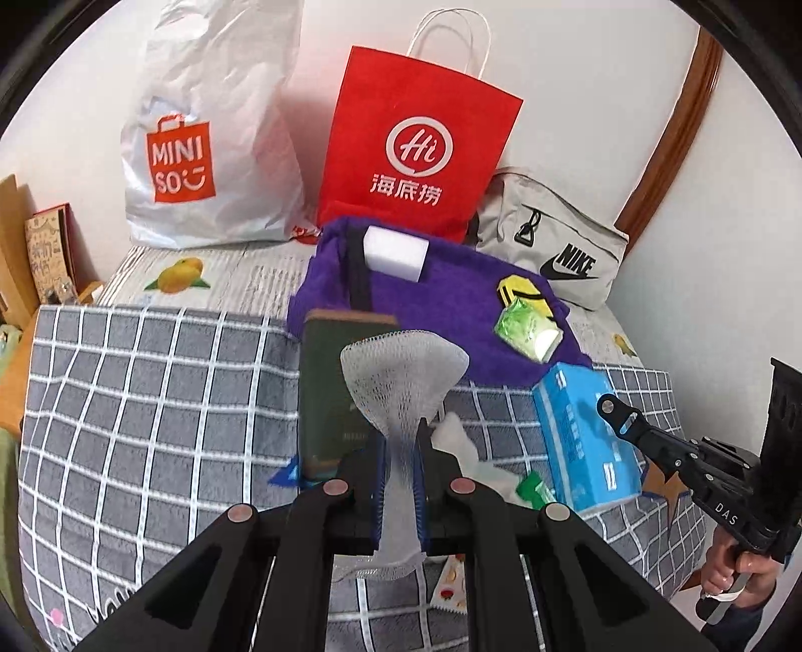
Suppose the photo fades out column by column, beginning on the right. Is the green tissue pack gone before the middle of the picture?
yes
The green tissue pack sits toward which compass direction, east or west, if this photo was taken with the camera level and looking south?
west
